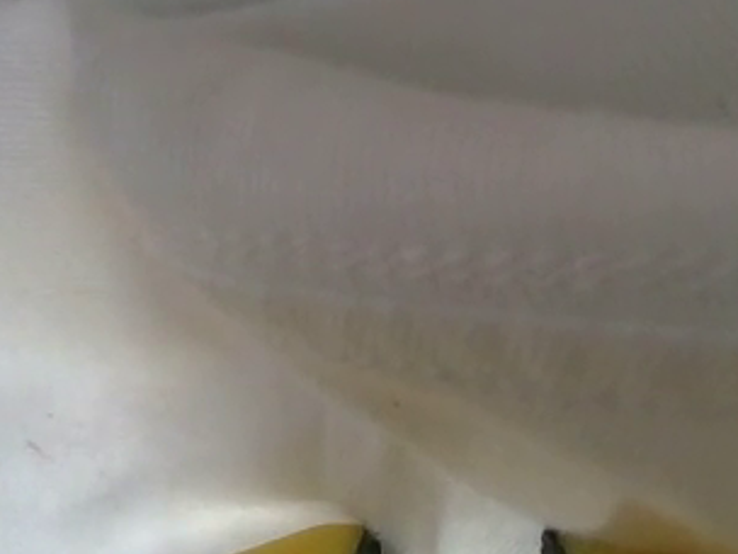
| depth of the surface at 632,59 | 3 inches |
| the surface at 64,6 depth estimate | 3 inches |
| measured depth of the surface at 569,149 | 3 inches |
